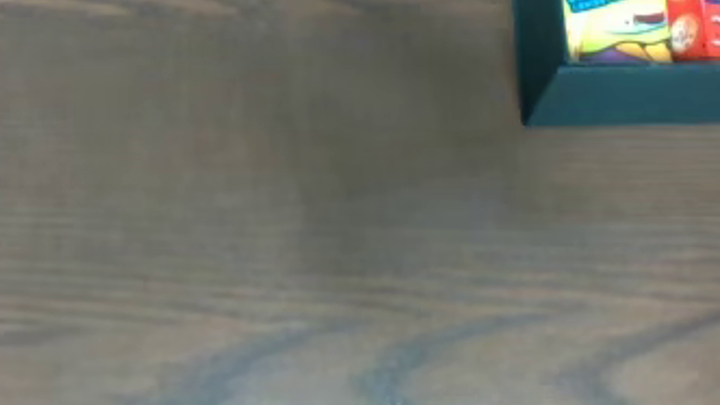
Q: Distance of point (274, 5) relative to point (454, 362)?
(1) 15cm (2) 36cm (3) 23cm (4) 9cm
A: (3) 23cm
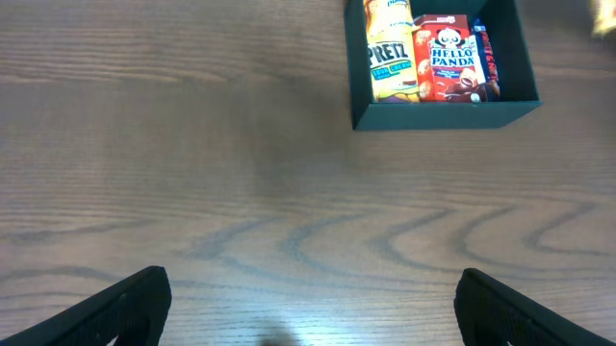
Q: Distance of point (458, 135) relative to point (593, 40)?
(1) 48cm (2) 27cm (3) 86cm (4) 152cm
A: (2) 27cm
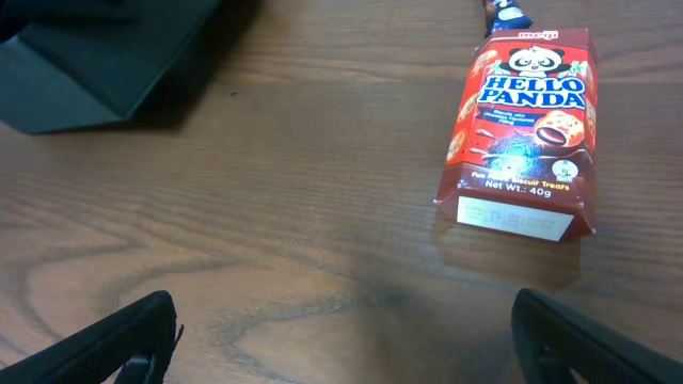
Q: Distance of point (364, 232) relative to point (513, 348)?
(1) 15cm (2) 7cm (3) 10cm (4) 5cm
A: (3) 10cm
